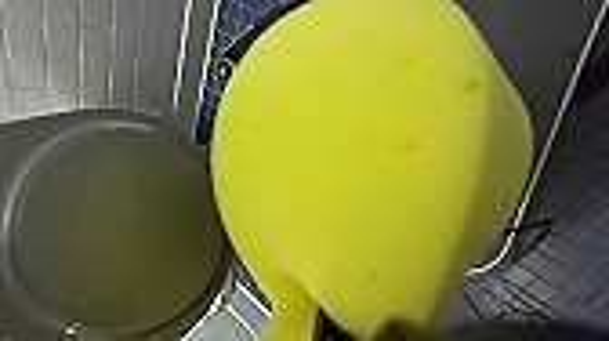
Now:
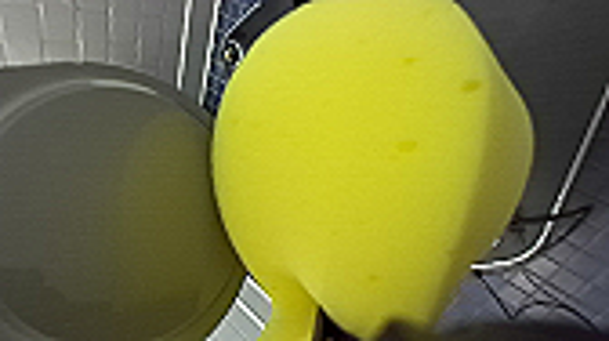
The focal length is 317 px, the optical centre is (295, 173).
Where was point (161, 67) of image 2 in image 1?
[158, 84]
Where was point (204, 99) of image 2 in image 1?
[200, 110]
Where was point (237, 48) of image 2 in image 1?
[230, 65]
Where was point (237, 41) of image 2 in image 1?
[231, 60]
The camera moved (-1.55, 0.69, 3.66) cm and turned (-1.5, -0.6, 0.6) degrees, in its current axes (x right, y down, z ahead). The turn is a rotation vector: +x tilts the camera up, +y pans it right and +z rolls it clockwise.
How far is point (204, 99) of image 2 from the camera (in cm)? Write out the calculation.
Match in image 1: (200, 110)
Lens distortion: small
Corrected for the turn = (200, 110) rotated by (1.5, 0.6, -0.6) degrees = (202, 103)
Shift in y = 103 - 99 = 4 px, too small to triangulate
Depth by eye ≈ 113.6 cm
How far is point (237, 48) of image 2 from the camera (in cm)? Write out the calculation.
Match in image 1: (230, 65)
Lens distortion: small
Corrected for the turn = (230, 65) rotated by (1.5, 0.6, -0.6) degrees = (232, 57)
Shift in y = 57 - 48 = 9 px, too small to triangulate
Depth by eye ≈ 65.2 cm
